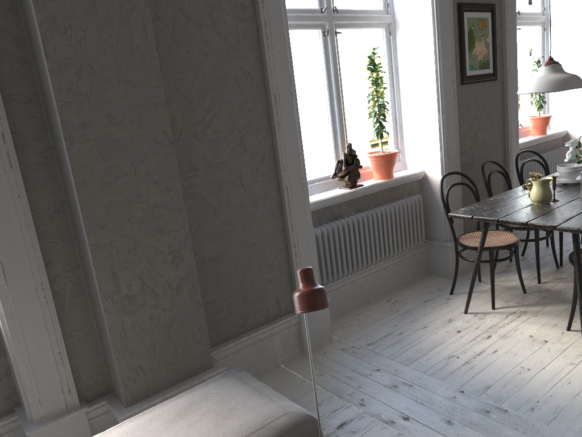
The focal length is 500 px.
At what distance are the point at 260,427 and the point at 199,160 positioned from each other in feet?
4.64

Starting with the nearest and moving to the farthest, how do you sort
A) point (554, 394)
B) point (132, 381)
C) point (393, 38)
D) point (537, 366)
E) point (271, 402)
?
point (271, 402), point (132, 381), point (554, 394), point (537, 366), point (393, 38)

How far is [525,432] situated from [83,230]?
2.16 metres

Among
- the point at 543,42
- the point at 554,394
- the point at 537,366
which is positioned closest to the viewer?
the point at 554,394

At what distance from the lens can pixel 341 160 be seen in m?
3.65

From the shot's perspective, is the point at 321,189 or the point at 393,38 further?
the point at 393,38

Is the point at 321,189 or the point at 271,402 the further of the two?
the point at 321,189

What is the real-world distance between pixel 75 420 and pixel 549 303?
302 centimetres

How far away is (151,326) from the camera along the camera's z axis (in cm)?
238

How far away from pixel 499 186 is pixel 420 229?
3.25ft

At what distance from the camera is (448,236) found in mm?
4105

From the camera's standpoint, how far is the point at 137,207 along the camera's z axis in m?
2.28

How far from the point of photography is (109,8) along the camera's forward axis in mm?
2110

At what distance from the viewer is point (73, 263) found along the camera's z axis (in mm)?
2317

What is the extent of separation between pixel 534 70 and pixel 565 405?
394 cm

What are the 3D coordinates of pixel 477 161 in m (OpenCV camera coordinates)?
(1.41, -0.49, 4.29)

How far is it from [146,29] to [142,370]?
61.3 inches

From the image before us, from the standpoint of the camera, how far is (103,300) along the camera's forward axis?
2225 mm

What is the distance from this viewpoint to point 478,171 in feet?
14.2

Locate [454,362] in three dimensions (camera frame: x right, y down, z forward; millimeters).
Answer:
(826, 837, 2924)

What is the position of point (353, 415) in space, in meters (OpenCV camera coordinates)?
(0.21, 1.00, 2.56)

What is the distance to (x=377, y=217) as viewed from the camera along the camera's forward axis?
384 centimetres

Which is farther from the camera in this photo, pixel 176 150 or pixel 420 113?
pixel 420 113
